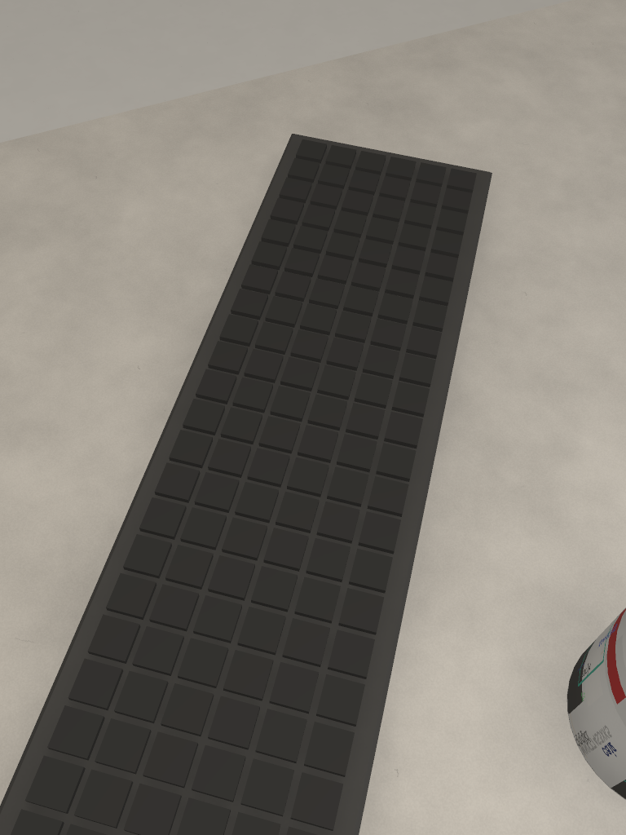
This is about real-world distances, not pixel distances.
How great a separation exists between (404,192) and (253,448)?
20.0cm

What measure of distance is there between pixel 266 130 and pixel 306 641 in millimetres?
355

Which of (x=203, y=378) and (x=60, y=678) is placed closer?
(x=60, y=678)

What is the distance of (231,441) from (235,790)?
0.509 feet

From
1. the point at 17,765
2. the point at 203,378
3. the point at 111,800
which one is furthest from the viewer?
the point at 203,378

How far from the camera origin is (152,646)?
33.4 cm

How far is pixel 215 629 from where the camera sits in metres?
0.339

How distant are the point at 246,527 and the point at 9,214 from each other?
0.866 ft

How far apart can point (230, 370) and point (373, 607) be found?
0.141 meters

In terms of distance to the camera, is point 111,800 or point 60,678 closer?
point 111,800

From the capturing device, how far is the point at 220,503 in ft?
1.220

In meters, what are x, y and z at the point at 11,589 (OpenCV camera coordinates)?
(-0.132, 0.076, 0.363)

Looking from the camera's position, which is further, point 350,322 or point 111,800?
point 350,322

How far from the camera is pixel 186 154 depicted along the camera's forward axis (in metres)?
0.533

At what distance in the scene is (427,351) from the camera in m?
0.427

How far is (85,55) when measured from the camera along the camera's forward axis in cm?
174.0

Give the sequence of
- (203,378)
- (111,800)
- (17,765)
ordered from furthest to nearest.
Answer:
(203,378)
(17,765)
(111,800)

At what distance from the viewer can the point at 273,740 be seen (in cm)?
31.5

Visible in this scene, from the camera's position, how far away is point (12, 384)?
425 millimetres

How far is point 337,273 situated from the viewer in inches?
17.92

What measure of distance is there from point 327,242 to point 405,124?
14.2 centimetres

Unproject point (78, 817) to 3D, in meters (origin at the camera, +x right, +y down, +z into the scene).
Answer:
(-0.085, 0.146, 0.300)

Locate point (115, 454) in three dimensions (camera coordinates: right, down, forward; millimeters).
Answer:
(-97, 18, 404)
